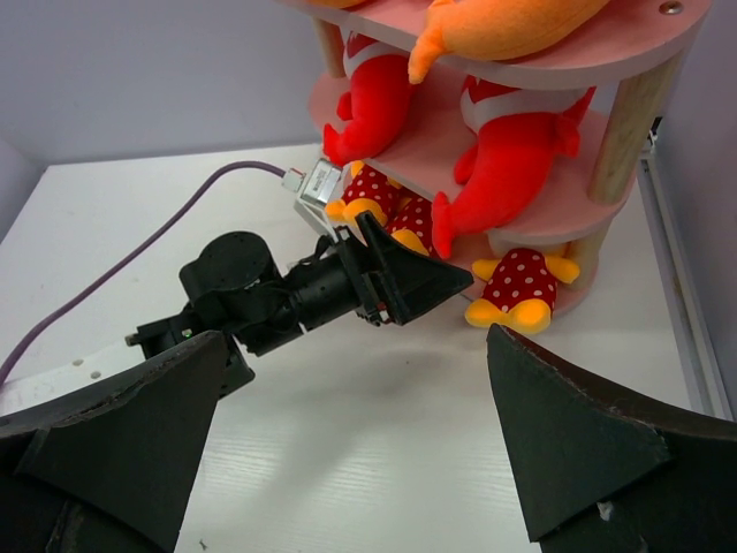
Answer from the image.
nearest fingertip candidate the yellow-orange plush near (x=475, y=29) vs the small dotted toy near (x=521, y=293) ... the yellow-orange plush
